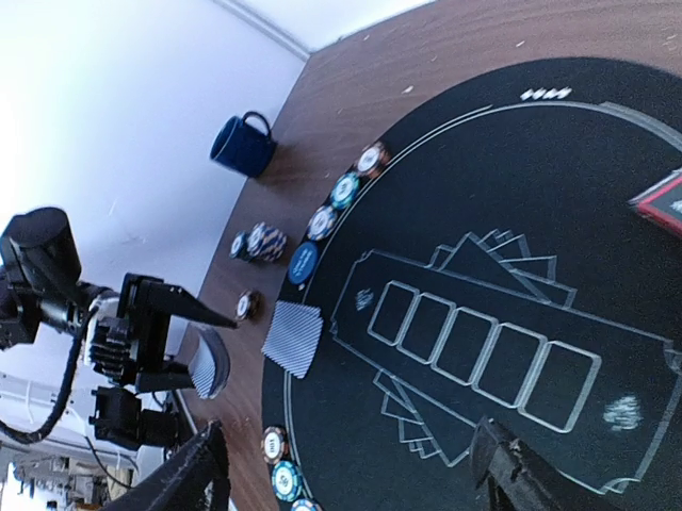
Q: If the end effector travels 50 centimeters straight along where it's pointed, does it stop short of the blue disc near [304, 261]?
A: No.
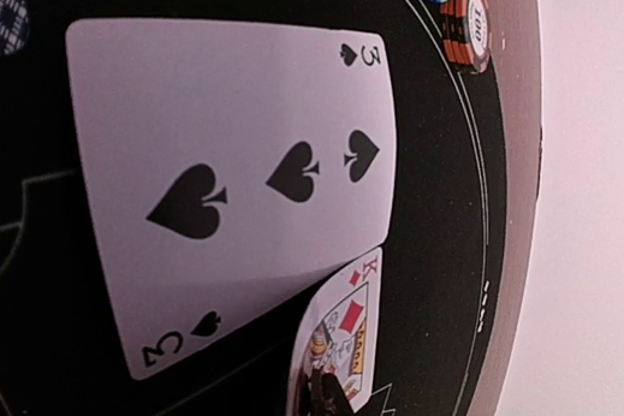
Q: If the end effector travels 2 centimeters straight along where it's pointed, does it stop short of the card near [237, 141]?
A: No.
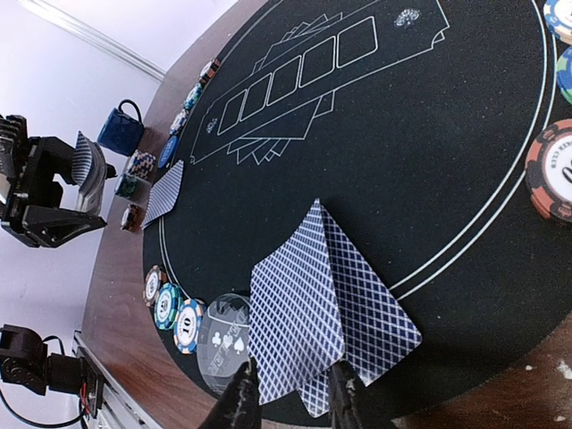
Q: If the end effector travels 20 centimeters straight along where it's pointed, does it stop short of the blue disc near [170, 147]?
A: Yes.
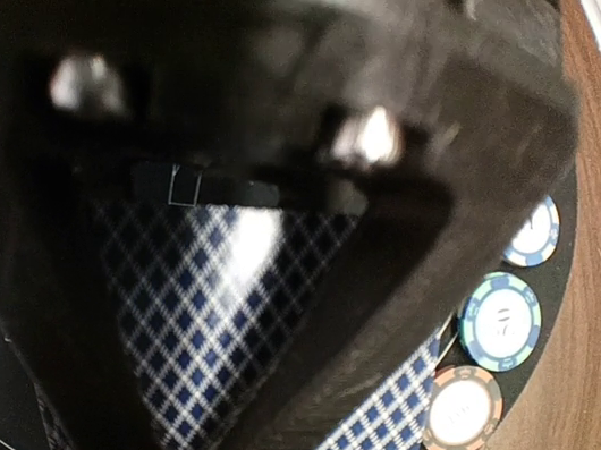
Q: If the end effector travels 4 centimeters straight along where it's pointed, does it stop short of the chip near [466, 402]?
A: No.
